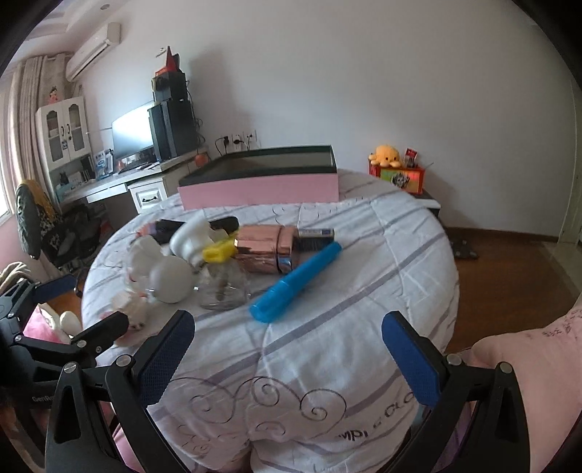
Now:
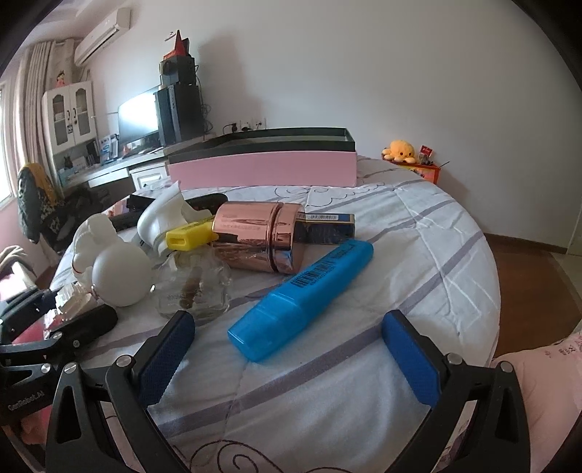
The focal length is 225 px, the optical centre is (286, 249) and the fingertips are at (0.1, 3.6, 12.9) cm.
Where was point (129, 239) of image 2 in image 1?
[165, 254]
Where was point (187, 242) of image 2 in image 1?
[221, 256]
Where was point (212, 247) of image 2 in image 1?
[235, 259]
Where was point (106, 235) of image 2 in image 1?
[157, 252]
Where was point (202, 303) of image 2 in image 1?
[230, 297]
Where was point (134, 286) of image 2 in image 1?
[181, 288]
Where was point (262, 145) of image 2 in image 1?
[258, 170]
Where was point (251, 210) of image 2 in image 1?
[262, 232]
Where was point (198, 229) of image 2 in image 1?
[226, 246]
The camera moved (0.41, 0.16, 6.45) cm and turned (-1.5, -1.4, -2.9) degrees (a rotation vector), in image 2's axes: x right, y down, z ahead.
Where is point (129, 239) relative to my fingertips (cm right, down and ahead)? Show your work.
Match in image 1: (165, 254)
Lens distortion: too large to triangulate
Depth ≈ 16.2 cm
Right of the camera ≈ -13.8 cm
Down from the camera ≈ -0.8 cm
From the fingertips = (right, down, depth) - fingertips = (-13.8, -0.8, 16.2) - (0.1, 3.6, 12.9) = (-13.9, -4.4, 3.3) cm
Between the fingers? no
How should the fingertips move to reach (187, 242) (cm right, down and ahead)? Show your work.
Match in image 1: (221, 256)
Lens distortion: too large to triangulate
Depth ≈ 12.0 cm
Right of the camera ≈ -5.7 cm
Down from the camera ≈ -0.4 cm
From the fingertips = (right, down, depth) - fingertips = (-5.7, -0.4, 12.0) - (0.1, 3.6, 12.9) = (-5.8, -4.0, -0.9) cm
Between the fingers? no
